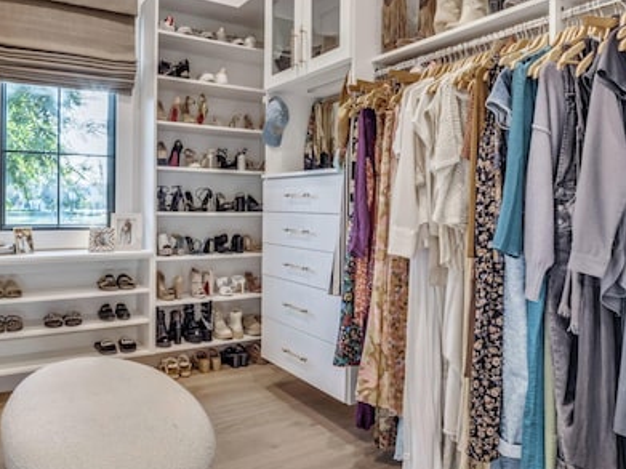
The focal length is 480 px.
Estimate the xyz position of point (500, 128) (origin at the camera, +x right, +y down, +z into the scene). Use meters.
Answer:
(0.60, -0.35, 1.67)

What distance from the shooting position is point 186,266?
10.7 feet

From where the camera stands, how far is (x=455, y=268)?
182 cm

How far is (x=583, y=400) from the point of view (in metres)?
1.49

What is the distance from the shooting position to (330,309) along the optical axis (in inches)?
92.6

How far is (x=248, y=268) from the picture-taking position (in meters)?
3.56

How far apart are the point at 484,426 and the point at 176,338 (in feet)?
6.43

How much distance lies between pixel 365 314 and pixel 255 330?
4.63ft

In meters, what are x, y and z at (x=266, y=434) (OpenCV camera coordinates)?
(-0.23, 0.93, 2.30)

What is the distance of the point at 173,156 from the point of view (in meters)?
3.02

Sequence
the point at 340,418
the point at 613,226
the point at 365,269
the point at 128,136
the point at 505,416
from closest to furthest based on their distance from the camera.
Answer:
the point at 613,226
the point at 505,416
the point at 365,269
the point at 340,418
the point at 128,136

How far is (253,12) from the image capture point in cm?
320

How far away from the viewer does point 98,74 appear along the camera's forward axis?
275 centimetres

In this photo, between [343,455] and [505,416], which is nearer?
[505,416]

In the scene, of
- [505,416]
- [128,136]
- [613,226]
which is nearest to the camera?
[613,226]

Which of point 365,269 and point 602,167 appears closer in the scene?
point 602,167

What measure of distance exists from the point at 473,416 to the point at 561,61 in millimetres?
1149

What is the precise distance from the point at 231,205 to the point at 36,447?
218 centimetres

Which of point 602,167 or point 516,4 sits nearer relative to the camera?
point 602,167

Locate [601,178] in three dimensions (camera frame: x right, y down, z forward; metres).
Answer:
(0.76, -0.16, 1.42)

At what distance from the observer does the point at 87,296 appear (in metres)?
2.72

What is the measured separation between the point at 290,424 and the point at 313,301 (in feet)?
1.98

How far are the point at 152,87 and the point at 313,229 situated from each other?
1368mm
